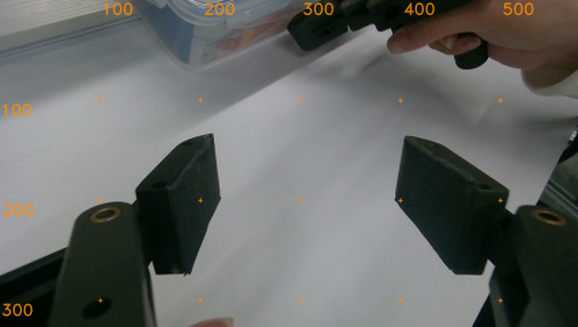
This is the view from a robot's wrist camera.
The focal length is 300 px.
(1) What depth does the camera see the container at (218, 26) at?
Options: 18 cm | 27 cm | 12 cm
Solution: 18 cm
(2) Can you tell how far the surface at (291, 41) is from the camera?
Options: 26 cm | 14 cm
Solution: 26 cm
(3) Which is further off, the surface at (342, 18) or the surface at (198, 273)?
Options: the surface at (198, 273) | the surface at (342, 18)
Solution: the surface at (342, 18)
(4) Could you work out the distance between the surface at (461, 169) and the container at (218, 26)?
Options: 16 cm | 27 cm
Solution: 16 cm
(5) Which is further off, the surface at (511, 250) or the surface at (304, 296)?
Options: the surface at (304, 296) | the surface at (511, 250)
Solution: the surface at (304, 296)
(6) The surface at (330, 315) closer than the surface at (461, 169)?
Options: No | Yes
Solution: No
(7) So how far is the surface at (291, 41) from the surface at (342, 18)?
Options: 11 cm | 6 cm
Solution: 6 cm
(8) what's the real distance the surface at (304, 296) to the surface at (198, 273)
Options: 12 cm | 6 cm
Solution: 6 cm
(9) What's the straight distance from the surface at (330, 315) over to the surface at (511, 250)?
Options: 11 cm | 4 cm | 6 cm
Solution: 11 cm
